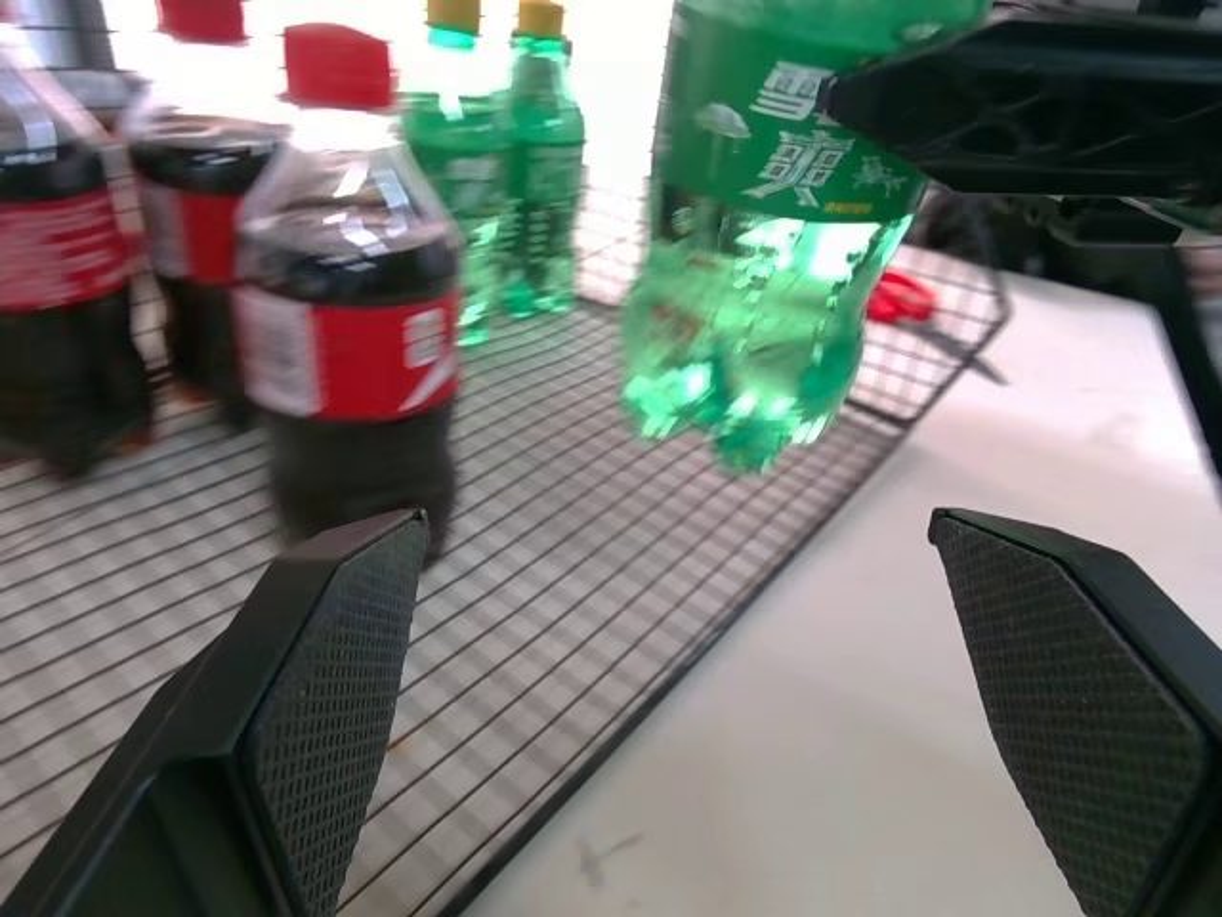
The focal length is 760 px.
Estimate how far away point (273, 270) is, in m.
0.19
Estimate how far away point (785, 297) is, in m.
0.17
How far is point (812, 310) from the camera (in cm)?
17.2
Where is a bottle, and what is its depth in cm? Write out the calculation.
Pixel: (350, 247)
Edges: (239, 288), (459, 294)
Size in the image = sqrt((459 - 239)^2 + (294 - 288)^2) = 220 px
Real size: about 5.7 cm
Distance from the camera = focal length * real size / size in the image = 760 * 5.7 / 220 = 19.7 cm
